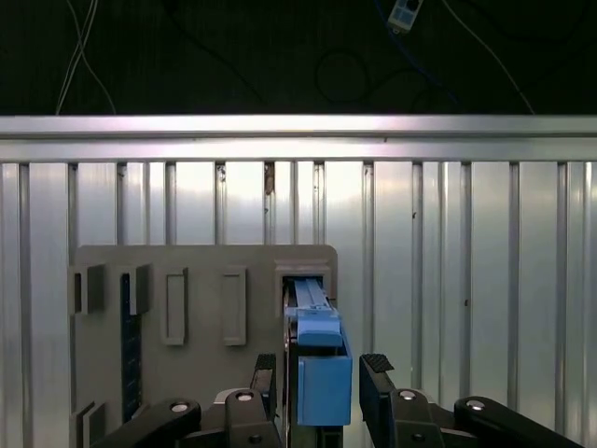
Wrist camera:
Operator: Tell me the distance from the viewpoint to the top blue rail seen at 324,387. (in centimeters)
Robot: That's 14.0cm.
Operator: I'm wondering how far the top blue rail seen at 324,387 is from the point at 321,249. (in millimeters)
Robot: I get 158mm.
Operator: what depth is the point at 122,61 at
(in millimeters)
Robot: About 1136mm.
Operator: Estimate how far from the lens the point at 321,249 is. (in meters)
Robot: I'd estimate 0.292m.
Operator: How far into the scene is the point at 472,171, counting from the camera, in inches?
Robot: 11.7in.
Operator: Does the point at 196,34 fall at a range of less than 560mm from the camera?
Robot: no
